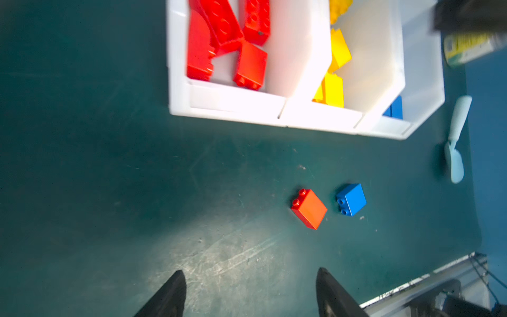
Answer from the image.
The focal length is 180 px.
Question: Suppose the loose blue brick @ (x=351, y=199) gets nudged to the left in the picture; would it end up more centred?
Answer: yes

Question: Is nudging the loose blue brick @ (x=351, y=199) to the left in the camera frame the way to close the gap between it and the gripper?
Answer: yes

